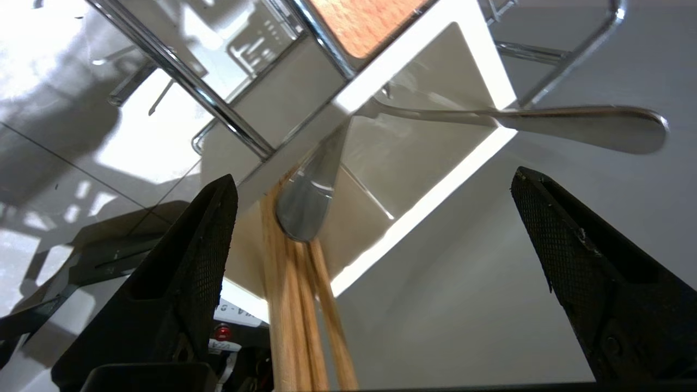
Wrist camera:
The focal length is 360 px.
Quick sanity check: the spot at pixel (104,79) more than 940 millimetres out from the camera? No.
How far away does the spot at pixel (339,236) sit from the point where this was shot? About 192 millimetres.
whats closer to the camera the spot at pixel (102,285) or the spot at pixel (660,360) The spot at pixel (660,360).
